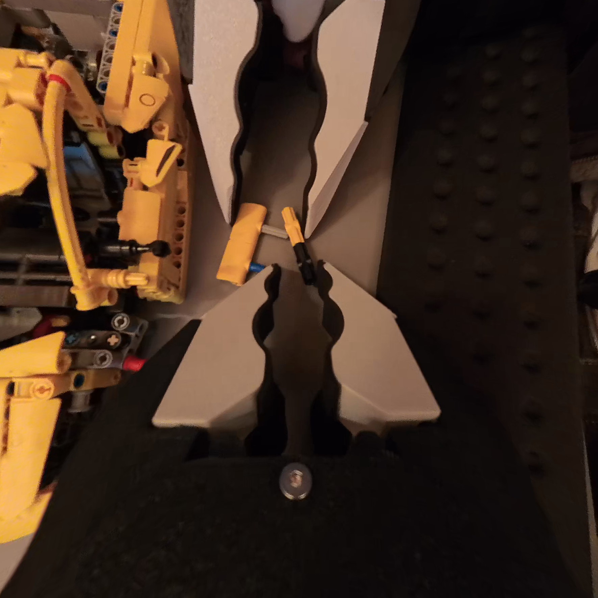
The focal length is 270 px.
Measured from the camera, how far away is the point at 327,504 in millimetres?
48

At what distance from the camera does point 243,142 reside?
13.3 centimetres

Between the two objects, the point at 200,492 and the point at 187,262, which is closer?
the point at 200,492

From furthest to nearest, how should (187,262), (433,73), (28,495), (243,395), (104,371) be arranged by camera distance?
(433,73), (187,262), (104,371), (28,495), (243,395)

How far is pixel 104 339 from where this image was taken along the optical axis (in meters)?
0.117

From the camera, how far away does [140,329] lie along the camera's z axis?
0.130 meters

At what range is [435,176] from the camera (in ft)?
0.507

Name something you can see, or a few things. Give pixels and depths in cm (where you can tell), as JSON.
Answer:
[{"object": "grey table", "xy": [283, 148], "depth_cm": 17.2}, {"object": "blue peg", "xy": [257, 266]}, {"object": "small connector", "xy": [292, 224], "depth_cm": 15.5}, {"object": "dark studded mat", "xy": [487, 212], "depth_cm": 14.8}, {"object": "black pin", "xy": [304, 265], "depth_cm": 14.9}]

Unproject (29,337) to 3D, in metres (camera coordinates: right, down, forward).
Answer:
(-0.109, 0.015, 0.113)

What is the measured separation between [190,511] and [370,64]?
0.514ft

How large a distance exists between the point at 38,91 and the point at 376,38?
127mm

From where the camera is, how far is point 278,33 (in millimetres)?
123

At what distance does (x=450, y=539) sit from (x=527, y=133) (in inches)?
8.29

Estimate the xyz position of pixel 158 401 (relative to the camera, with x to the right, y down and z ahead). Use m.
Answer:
(-0.035, 0.025, 0.069)

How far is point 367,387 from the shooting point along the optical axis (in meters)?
0.072

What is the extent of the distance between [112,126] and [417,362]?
0.160m

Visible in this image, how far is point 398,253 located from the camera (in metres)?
0.150

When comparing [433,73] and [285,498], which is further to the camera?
[433,73]
